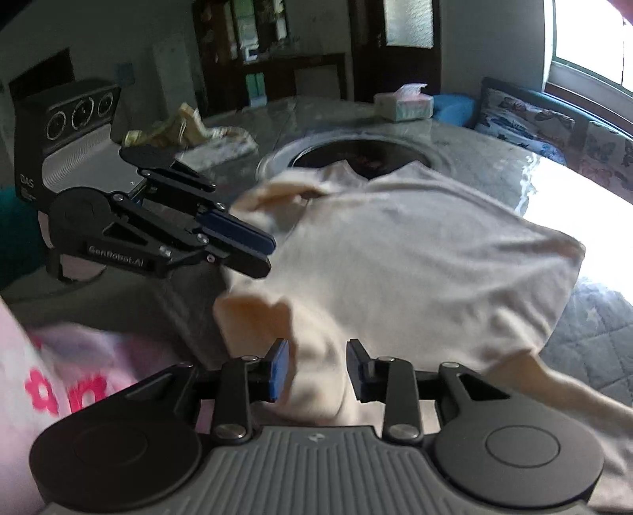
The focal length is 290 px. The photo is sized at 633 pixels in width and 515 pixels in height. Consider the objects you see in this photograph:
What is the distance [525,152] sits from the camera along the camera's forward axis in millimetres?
477

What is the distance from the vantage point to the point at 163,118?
3440mm

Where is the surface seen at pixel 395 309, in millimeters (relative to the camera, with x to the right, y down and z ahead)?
(64, 28, 232)

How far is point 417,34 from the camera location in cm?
181.8

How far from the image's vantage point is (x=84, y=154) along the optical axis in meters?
0.14

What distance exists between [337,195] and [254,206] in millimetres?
102

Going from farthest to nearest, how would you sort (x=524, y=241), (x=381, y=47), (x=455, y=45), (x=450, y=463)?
(x=381, y=47) → (x=455, y=45) → (x=524, y=241) → (x=450, y=463)

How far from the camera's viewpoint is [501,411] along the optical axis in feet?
0.17

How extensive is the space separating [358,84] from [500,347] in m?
2.76

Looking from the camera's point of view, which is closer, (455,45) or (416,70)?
(455,45)

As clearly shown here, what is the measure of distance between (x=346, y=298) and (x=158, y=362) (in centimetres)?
17.5

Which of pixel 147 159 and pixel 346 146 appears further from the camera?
pixel 346 146

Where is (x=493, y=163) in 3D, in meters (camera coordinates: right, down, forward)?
(0.318, -0.200, 0.434)

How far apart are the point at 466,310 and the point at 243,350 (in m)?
0.18

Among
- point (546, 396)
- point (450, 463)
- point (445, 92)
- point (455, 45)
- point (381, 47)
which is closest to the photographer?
point (450, 463)

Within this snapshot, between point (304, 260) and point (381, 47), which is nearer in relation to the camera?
point (304, 260)

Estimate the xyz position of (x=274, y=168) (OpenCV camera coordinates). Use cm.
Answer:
(-6.9, -17.3, 45.9)

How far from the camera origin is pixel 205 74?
3626 mm

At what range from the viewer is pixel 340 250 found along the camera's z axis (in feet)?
0.95

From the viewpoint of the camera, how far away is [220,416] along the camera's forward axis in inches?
2.37

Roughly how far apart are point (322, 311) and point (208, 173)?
0.38 m

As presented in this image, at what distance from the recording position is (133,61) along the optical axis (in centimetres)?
271.5

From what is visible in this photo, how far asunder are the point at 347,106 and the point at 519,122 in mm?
1293
